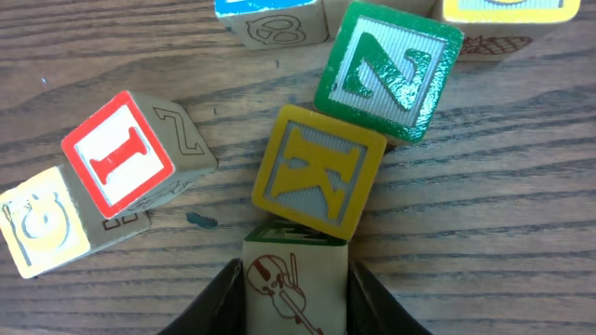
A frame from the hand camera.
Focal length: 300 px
1. I need to know: is the surface at (x=233, y=194) over 0.049 metres from the camera? Return a boolean.
true
2. I need to know: is the surface at (x=335, y=172) over 0.05 metres from the camera? Return a boolean.
true
3. I need to know: is the surface at (x=515, y=264) over 0.15 metres from the camera? Return a boolean.
false
4. I need to know: is the surface at (x=269, y=93) over 0.07 metres from the camera? Return a boolean.
true
5. I need to know: is the surface at (x=358, y=296) over 0.05 metres from the camera? Return a boolean.
true
6. I need to know: is the surface at (x=122, y=97) over 0.14 metres from the camera? Return a boolean.
false
